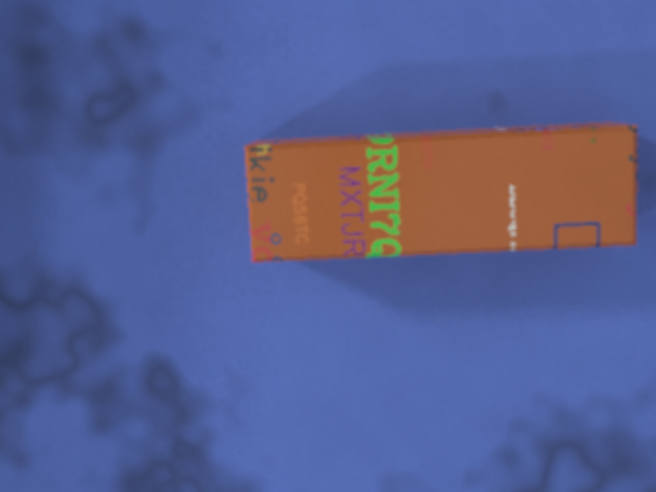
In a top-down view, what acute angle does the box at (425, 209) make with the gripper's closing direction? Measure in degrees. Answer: 4
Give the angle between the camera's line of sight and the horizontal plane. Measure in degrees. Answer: 80
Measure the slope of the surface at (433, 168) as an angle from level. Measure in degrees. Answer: 0
